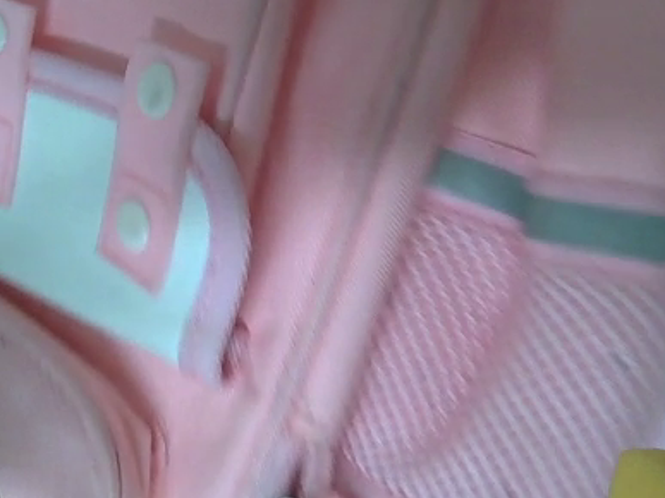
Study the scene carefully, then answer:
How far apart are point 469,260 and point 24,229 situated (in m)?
0.116

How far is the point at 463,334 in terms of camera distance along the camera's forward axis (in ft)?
0.506

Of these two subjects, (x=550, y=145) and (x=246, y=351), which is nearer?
(x=550, y=145)

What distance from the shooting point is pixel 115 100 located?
5.92 inches

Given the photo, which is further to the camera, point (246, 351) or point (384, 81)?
point (246, 351)

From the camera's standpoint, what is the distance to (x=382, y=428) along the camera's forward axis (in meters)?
0.158

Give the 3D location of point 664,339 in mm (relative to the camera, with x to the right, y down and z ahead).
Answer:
(65, 18, 135)

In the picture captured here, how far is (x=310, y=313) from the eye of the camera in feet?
0.497

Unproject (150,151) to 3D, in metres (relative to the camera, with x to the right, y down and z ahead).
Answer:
(-0.041, -0.022, 0.147)

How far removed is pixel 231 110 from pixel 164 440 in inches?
3.37

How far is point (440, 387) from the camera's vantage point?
0.508 feet

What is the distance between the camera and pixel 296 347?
0.154 m

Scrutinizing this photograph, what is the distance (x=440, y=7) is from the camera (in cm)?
13.0

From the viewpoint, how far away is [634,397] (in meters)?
0.138

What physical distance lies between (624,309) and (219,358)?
0.087m

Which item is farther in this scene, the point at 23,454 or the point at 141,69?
the point at 23,454

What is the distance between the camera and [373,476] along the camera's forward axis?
0.524ft

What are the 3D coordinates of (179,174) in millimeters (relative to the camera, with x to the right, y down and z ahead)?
(-33, -16, 144)

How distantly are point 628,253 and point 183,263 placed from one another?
3.66 inches

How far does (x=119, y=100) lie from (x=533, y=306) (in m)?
0.101

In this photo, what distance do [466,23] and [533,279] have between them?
54 millimetres
